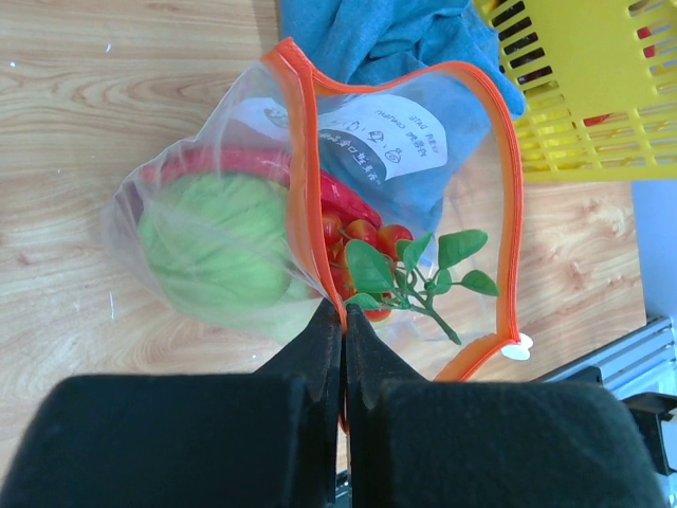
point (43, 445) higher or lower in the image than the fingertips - lower
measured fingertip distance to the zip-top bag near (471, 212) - 376 millimetres
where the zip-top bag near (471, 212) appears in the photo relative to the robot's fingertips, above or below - above
